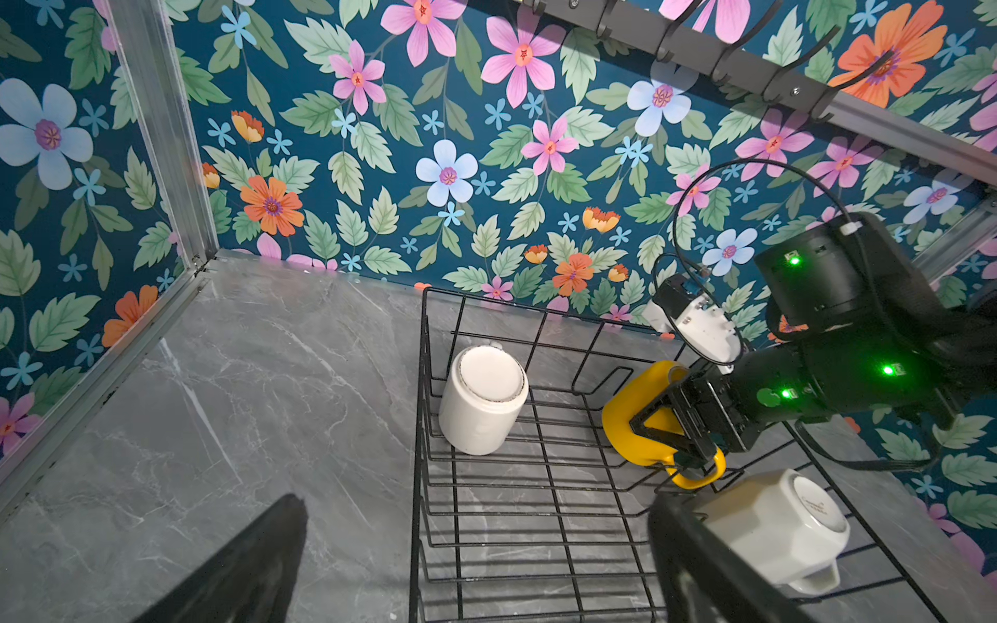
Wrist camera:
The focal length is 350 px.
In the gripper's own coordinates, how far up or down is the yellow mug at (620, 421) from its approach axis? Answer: down: 182 mm
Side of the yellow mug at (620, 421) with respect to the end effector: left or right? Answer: right
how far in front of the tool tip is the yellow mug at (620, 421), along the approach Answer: approximately 227 mm
